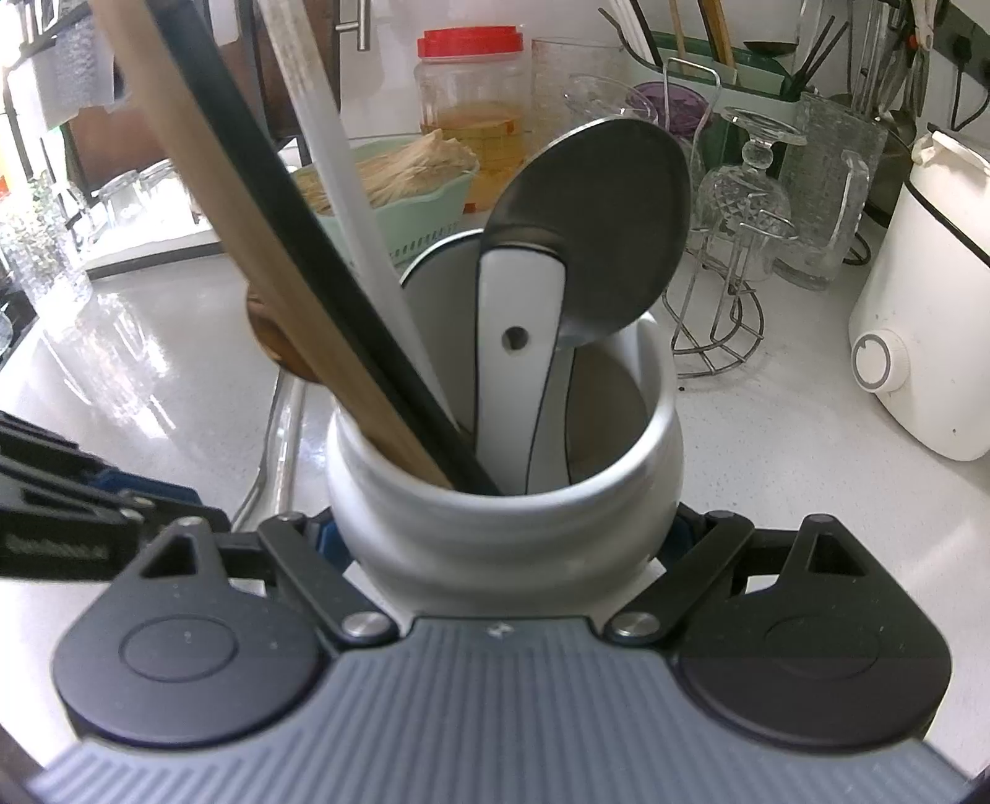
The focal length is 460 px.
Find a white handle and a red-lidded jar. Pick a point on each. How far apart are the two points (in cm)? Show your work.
White handle: pixel (520, 283), depth ≈ 8.6 cm
Red-lidded jar: pixel (469, 71), depth ≈ 31.6 cm
Gap in the image plane ≈ 24.0 cm
Depth gap = 31.6 - 8.6 = 23.0 cm
Distance = sqrt(gap in the image plane^2 + depth gap^2) = sqrt(24.0^2 + 23.0^2) = 33.2 cm
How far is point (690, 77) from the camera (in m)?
0.284
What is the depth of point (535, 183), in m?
0.079
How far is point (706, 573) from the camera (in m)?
0.067
